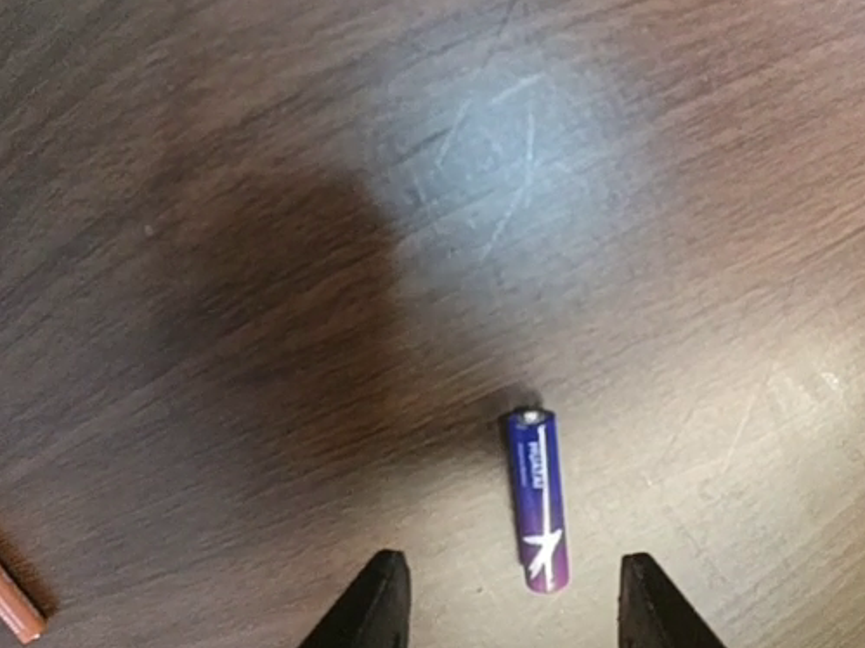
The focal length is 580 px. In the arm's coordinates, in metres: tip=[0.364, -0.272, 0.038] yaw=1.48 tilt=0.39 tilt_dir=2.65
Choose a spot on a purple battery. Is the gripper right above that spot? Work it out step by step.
Purple battery: pixel (533, 434)
Going straight down, the gripper lands at: (490, 504)
Gap right in the image ~ 0.008 m
Gap up in the image ~ 0.020 m
Image right, in the arm's axes = (cos(yaw), sin(yaw)) = (cos(1.48), sin(1.48)) = (0.091, 0.996)
Image up, in the arm's axes = (-sin(yaw), cos(yaw)) = (-0.996, 0.091)
Move = gap right * image right + gap up * image up = 0.008 * (0.091, 0.996) + 0.020 * (-0.996, 0.091) = (-0.019, 0.010) m
Goal = tip + move = (0.364, -0.272) + (-0.019, 0.010) = (0.345, -0.262) m
Length of the move = sqrt((-0.019)**2 + 0.010**2) = 0.021 m
Lined up (within 0.02 m)? 0.021 >= 0.02, so no
